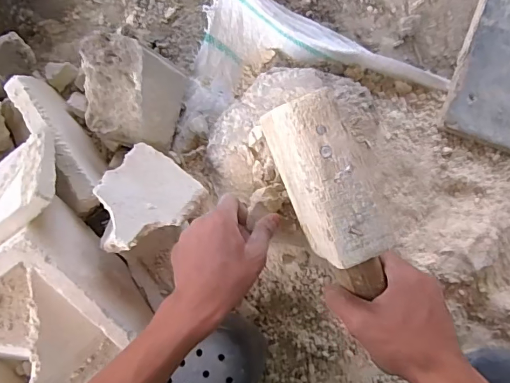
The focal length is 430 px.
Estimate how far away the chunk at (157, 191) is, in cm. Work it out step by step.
Edges: (100, 245), (181, 168)
Physical size ≈ 12.2 cm
Size in the image = √((181 − 100)² + (245 − 168)²) = 112 px
Depth = focal length × physical size ÷ size in the image = 430 × 12.2 ÷ 112 = 46.8 cm
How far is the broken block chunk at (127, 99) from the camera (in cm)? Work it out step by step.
Edges: (125, 35), (125, 146)
Physical size ≈ 12.7 cm
Size in the image = 146 − 35 = 111 px
Depth = focal length × physical size ÷ size in the image = 430 × 12.7 ÷ 111 = 49.2 cm
